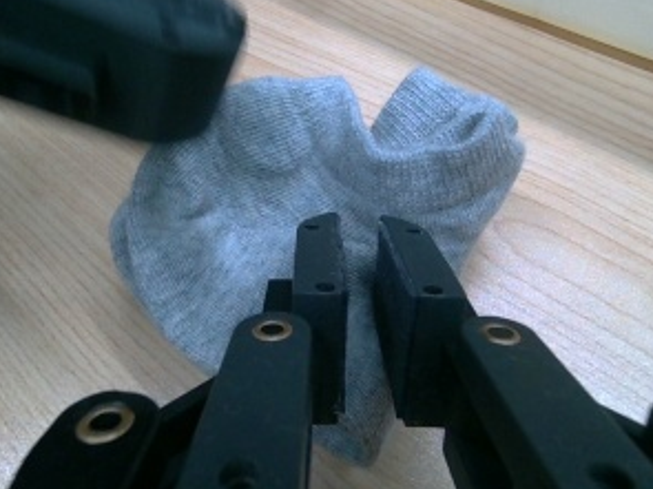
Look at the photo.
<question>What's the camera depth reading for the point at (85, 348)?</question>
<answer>0.116 metres</answer>
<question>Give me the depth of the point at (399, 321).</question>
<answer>0.076 metres</answer>
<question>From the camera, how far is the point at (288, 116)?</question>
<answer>0.101 metres</answer>
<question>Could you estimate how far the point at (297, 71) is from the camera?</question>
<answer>0.169 metres</answer>
